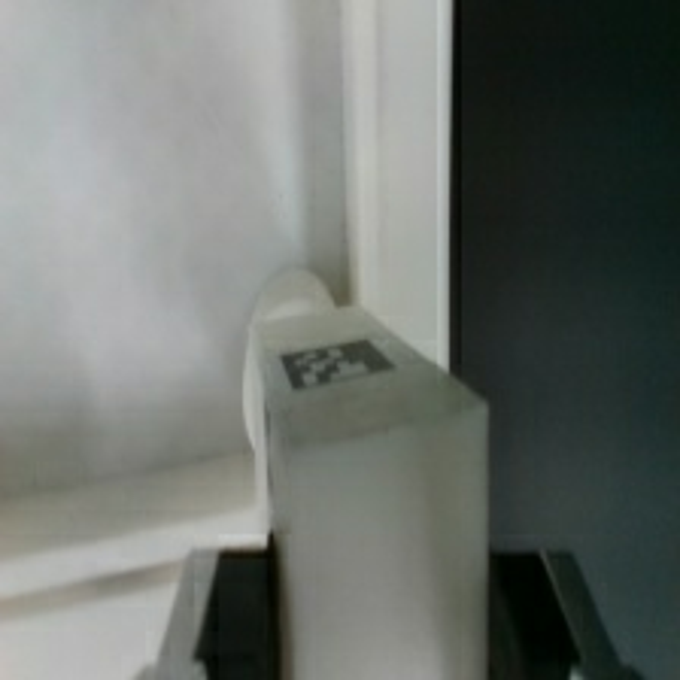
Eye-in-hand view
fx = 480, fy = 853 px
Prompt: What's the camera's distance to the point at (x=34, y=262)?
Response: Looks like 15.3 cm.

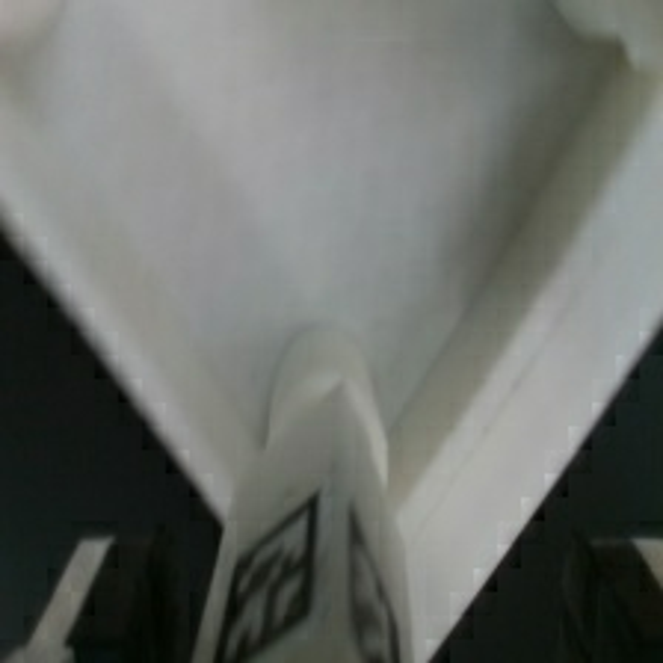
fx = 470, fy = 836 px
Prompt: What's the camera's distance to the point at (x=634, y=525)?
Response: Looks like 16.9 cm.

